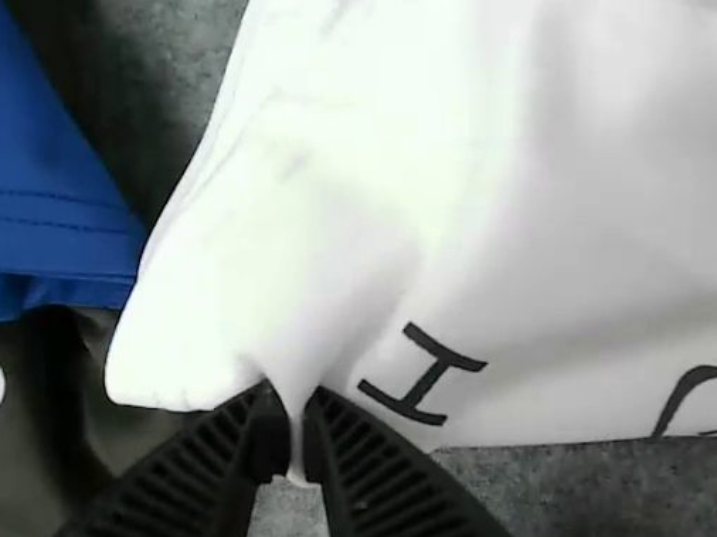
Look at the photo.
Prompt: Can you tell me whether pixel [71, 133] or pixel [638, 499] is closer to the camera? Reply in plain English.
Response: Closer: pixel [71, 133]

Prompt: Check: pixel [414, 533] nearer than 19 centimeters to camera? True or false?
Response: True.

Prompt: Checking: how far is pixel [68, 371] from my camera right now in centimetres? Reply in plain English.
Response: I'd say 16.8 centimeters.

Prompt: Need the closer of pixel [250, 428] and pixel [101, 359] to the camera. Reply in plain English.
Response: Looks like pixel [250, 428].

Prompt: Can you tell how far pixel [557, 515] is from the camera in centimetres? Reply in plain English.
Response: Looks like 17.0 centimeters.

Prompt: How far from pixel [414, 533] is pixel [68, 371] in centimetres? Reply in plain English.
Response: Around 11.8 centimeters, point to point.

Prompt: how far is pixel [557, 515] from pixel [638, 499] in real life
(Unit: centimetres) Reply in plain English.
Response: Looks like 2.0 centimeters.

